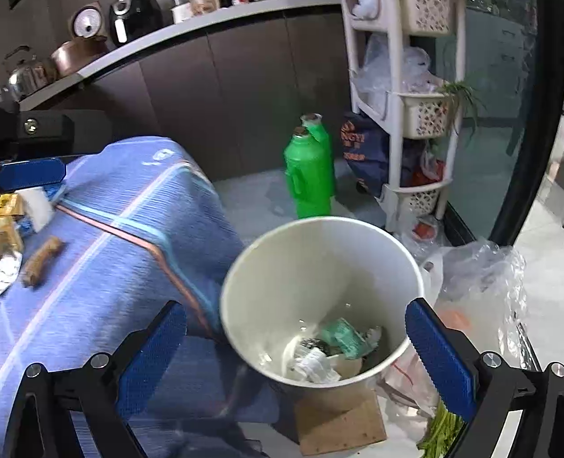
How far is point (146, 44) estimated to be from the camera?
0.826 metres

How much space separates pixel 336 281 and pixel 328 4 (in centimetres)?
101.7

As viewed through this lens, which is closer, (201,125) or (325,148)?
(325,148)

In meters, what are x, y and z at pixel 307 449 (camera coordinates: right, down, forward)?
(0.034, 0.346, 0.326)

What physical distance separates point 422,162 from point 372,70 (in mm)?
346

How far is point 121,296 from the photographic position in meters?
0.167

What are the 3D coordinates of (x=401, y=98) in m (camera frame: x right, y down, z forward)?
(0.287, -0.320, 0.567)

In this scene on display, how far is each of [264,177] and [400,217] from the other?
696 mm

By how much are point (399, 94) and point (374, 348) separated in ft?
1.841

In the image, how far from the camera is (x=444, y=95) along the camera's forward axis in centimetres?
54.4

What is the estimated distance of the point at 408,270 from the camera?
26.1 centimetres

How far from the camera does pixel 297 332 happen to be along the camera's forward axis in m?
0.432

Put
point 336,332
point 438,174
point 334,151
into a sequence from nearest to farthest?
1. point 336,332
2. point 438,174
3. point 334,151

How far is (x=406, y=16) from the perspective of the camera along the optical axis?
1.411 feet

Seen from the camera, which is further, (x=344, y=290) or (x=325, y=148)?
(x=325, y=148)

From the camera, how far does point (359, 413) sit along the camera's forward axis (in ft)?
1.166

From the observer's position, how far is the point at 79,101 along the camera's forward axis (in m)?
0.891

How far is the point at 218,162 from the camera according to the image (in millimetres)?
1236

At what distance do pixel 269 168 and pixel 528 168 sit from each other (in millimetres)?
1075

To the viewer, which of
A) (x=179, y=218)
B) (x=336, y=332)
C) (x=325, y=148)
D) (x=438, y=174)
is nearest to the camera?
(x=179, y=218)

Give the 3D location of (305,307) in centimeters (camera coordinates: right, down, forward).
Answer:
(3.7, 12.3, 41.5)

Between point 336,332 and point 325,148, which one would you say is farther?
point 325,148

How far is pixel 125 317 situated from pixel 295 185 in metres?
0.792
